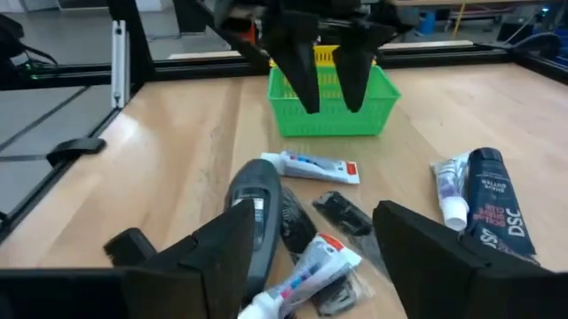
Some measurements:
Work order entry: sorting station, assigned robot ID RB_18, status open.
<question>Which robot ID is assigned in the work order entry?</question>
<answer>RB_18</answer>
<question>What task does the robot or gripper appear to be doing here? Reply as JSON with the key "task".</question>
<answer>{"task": "picking up or sorting assorted small items on a wooden table"}</answer>
<question>How far is the white tube near column 302, row 271 from where the picture was taken? I need it in centimeters. Round it. Number only.</question>
<answer>19</answer>
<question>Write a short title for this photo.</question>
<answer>Gripper above tubes and packaged items</answer>
<question>In this picture, how far from the camera is the point at column 171, row 175? I need it in centimeters. Round it. Number only.</question>
<answer>31</answer>
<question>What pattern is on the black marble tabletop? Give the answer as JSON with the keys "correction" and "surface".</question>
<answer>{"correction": "The tabletop is not black marble", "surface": "light brown, wood-like"}</answer>
